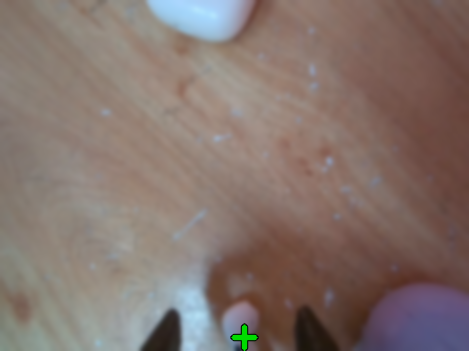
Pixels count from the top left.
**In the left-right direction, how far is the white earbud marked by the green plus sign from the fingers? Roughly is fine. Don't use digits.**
Three millimetres right

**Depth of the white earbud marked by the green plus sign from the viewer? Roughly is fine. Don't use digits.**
One hundred eight millimetres

